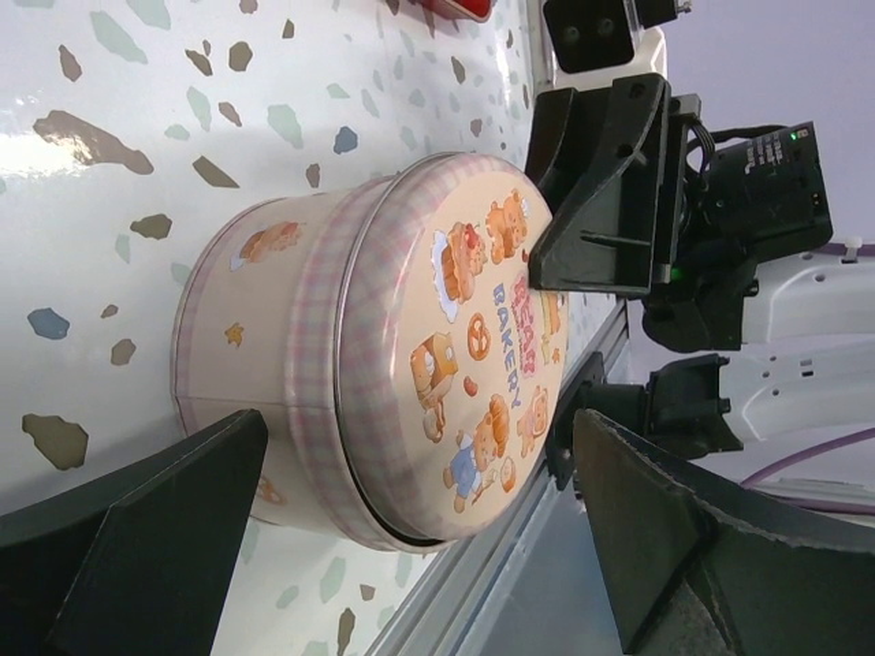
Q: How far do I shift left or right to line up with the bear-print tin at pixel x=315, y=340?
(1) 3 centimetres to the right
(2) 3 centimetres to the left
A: (2) 3 centimetres to the left
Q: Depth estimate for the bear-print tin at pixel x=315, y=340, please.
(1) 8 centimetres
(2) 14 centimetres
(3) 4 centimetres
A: (2) 14 centimetres
